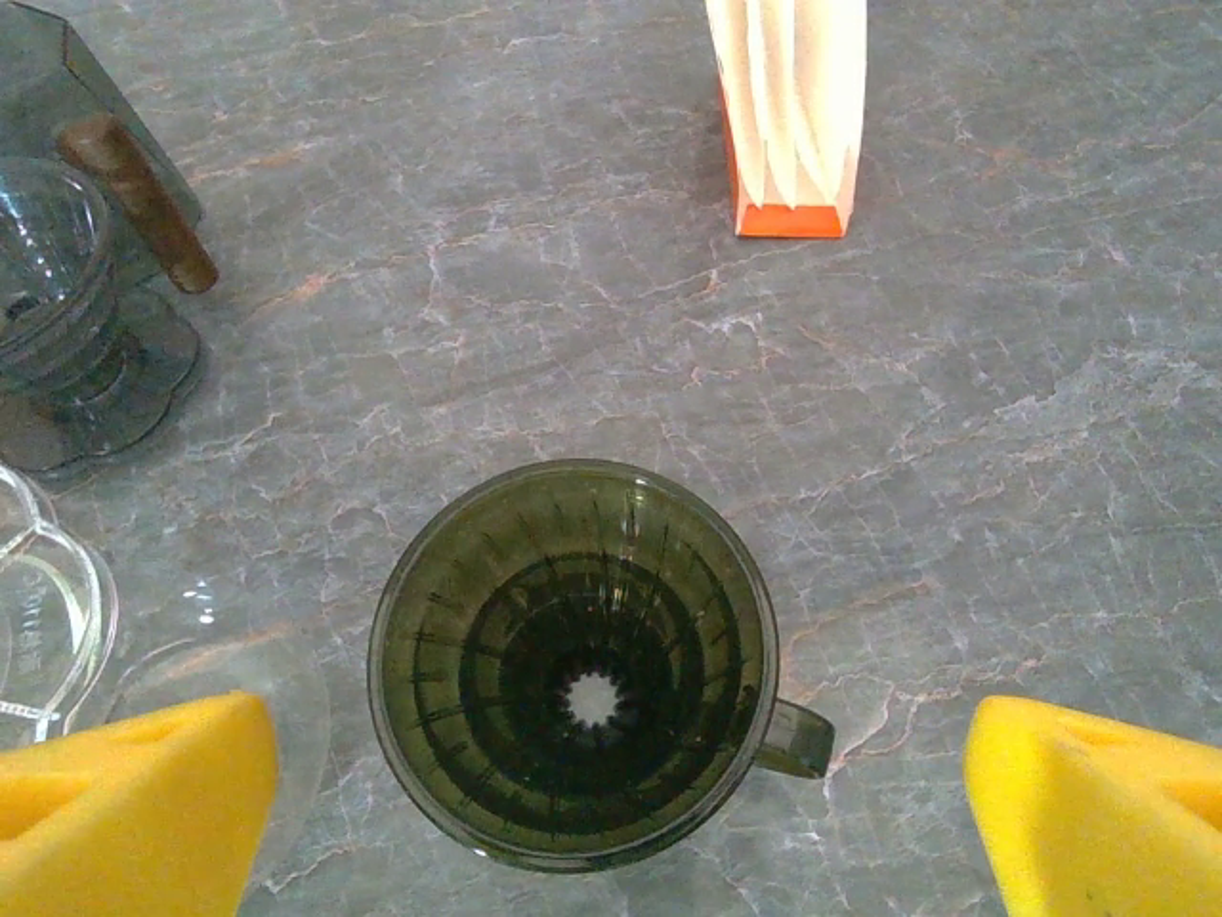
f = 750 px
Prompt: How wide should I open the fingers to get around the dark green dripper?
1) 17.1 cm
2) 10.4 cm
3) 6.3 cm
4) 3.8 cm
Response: 2

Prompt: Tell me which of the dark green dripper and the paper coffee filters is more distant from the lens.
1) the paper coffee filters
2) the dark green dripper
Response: 1

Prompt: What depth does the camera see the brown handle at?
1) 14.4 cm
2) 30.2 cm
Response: 2

